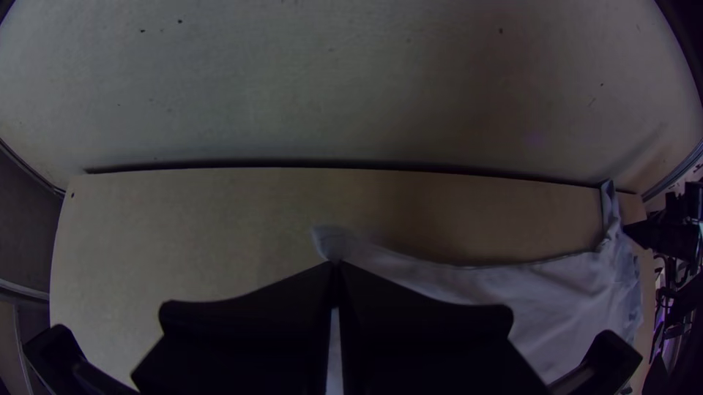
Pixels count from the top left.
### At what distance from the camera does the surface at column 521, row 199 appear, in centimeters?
23.1 centimeters

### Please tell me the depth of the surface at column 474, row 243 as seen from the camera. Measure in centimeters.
20.6 centimeters

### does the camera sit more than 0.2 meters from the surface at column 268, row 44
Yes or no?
no

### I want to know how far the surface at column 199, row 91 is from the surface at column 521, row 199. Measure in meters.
0.327 meters

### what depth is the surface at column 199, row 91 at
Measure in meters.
0.151 meters

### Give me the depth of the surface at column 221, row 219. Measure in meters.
0.196 meters

